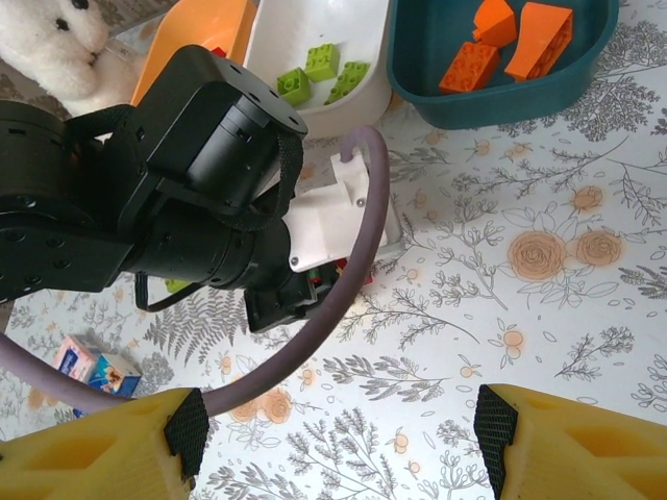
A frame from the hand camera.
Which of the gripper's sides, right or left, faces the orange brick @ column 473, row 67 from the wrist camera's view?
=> Right
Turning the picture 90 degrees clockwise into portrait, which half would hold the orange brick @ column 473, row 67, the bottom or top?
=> Bottom
